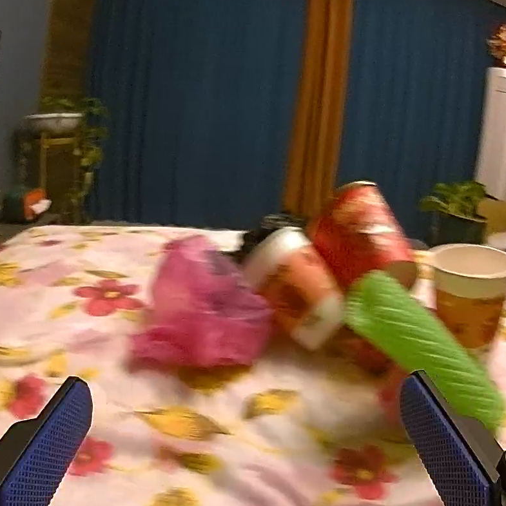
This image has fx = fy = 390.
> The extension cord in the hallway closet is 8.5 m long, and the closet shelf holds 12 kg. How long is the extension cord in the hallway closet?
The extension cord in the hallway closet is 8.5 m long.
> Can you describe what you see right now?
I see a crumpled pink bag, paper cups, a red can and a green ribbed object gathered on a floral cloth, with blue curtains and potted plants behind them.
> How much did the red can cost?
I can't tell what the red can cost just by looking at it.
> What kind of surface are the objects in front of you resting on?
They are resting on a surface covered with a pale, flower-patterned cloth.
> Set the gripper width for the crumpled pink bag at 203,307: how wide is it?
Probably around 3.6 inches.
